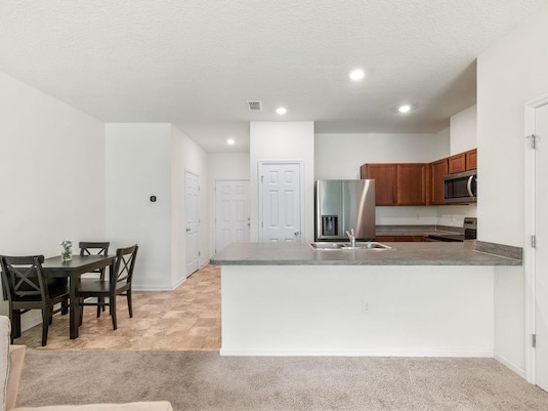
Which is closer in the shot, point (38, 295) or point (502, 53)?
point (502, 53)

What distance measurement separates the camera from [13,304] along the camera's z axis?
2.93m

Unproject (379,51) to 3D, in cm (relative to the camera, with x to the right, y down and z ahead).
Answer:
(92, -133, 271)

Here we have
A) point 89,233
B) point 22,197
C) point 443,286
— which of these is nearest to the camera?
point 443,286

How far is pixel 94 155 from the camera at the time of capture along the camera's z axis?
465 cm

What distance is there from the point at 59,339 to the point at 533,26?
486 cm

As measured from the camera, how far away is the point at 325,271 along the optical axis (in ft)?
8.91

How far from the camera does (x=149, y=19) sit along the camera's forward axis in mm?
2228

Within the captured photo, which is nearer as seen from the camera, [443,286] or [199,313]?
[443,286]

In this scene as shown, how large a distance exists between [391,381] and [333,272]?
910 mm

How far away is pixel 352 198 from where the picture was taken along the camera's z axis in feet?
15.4

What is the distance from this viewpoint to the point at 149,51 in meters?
2.66

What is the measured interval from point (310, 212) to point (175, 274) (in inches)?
97.9

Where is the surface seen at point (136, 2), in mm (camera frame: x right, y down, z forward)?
(-905, -1336, 2046)

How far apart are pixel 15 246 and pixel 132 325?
1.47m

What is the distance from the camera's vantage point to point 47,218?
369 cm

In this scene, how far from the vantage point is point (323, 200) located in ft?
15.3

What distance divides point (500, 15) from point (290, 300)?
267 centimetres

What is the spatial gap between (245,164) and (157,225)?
301 cm

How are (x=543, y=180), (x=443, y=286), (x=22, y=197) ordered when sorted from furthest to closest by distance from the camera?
(x=22, y=197) → (x=443, y=286) → (x=543, y=180)

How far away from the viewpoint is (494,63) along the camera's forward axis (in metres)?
2.61

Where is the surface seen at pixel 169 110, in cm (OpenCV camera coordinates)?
(-144, -131, 427)

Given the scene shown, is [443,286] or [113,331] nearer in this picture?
[443,286]
